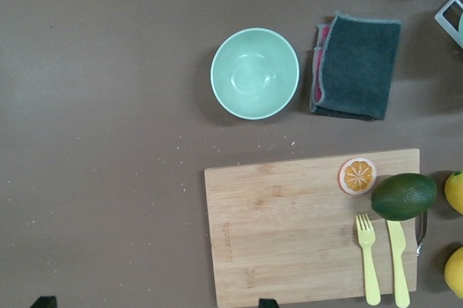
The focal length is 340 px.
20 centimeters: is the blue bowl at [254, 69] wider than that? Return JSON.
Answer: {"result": false}
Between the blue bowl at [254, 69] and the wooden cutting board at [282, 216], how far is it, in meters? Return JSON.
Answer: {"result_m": 0.230}
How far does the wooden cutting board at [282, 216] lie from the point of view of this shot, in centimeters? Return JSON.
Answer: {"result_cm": 53.8}
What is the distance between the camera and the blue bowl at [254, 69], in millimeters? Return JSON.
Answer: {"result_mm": 497}
